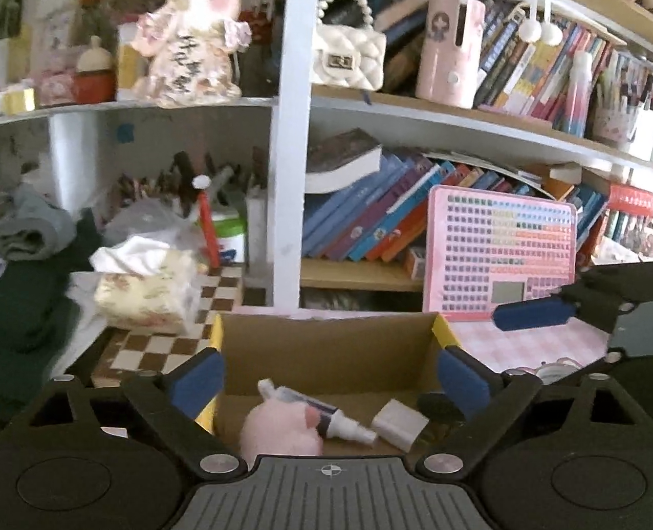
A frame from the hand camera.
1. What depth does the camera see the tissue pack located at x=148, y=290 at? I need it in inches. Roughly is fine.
16
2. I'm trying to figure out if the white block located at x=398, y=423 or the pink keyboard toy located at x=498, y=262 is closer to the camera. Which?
white block
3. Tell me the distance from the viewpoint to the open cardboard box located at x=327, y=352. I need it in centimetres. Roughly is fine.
41
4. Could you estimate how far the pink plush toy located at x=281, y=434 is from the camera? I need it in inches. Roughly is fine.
12
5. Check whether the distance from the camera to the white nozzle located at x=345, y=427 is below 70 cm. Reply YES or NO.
YES
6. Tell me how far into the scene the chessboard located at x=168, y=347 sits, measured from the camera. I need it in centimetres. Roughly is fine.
42
